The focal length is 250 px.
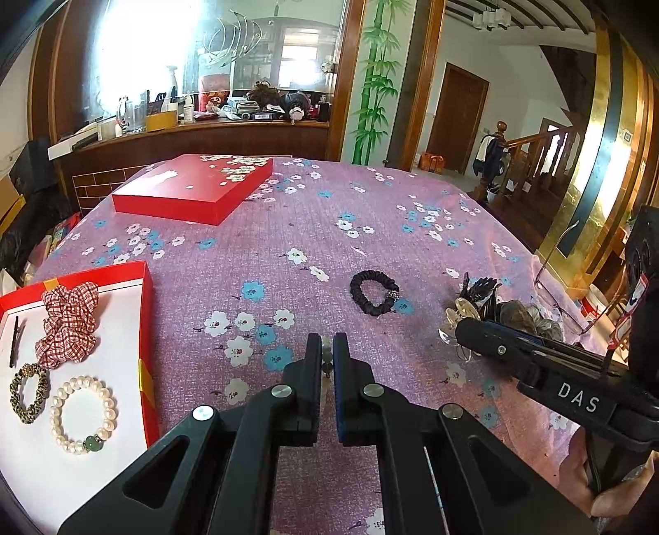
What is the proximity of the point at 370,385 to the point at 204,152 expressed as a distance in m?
0.787

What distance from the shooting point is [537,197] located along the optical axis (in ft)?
6.657

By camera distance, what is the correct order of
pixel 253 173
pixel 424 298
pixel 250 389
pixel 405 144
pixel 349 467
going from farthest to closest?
pixel 405 144, pixel 253 173, pixel 424 298, pixel 250 389, pixel 349 467

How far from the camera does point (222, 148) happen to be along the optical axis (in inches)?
25.12

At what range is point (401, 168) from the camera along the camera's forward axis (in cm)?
78.6

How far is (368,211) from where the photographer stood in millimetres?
412

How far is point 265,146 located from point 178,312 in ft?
2.037

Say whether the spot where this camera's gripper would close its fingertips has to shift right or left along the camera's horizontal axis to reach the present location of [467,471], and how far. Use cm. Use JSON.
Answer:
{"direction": "right", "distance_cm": 3.4}

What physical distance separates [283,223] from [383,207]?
0.191 metres

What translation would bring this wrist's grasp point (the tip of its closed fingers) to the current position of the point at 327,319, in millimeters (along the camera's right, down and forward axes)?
(0, 5, 94)

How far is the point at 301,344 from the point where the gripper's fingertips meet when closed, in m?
0.076

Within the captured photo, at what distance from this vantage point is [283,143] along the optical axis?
0.671 meters

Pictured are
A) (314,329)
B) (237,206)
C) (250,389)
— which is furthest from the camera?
(237,206)

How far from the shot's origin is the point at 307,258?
0.287m

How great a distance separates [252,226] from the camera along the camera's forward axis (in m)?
0.326

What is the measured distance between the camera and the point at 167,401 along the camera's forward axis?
139mm

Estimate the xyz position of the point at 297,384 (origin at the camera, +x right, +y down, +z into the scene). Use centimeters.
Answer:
(-1.1, 3.9, 8.4)

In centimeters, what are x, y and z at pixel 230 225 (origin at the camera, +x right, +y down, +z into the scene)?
(-13.2, -6.8, 32.4)

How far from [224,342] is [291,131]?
662mm

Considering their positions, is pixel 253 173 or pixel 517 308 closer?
pixel 517 308

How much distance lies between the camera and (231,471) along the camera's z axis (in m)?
0.044

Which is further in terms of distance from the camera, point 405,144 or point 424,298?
point 405,144

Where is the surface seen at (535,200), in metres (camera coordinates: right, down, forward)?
(2.351, -0.846, 2.049)

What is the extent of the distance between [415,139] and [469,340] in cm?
78.1

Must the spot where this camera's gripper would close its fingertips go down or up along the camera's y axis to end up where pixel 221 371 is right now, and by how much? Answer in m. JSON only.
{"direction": "down", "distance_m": 0.037}

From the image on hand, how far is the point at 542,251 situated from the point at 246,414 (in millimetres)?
2358

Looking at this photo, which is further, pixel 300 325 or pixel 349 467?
pixel 300 325
